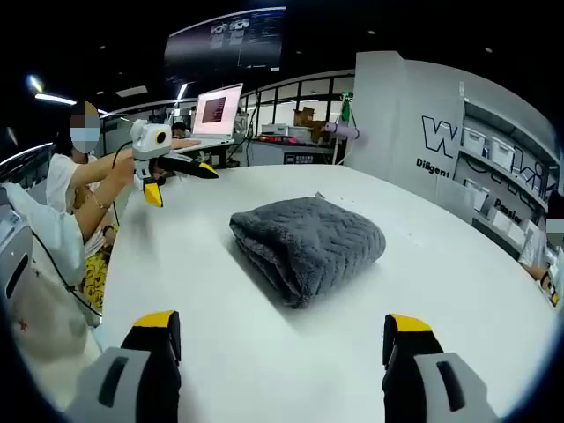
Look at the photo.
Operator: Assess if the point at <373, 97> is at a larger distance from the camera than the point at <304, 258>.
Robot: yes
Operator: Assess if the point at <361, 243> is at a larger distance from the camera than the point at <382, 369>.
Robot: yes
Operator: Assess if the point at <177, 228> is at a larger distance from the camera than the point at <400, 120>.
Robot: no
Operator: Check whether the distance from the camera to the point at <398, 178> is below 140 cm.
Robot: no
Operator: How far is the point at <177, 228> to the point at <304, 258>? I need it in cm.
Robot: 26.2
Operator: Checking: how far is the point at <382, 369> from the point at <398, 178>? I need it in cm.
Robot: 282.4
